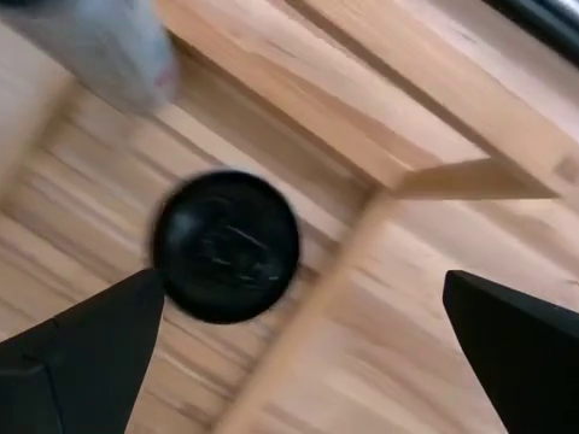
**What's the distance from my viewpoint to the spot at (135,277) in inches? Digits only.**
3.7

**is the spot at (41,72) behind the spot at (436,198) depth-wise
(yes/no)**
Yes

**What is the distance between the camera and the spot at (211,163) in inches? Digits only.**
11.4

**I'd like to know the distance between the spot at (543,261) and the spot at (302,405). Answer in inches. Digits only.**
9.0

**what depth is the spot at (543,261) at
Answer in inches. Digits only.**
12.7

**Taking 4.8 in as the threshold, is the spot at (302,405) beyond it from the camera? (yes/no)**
Yes

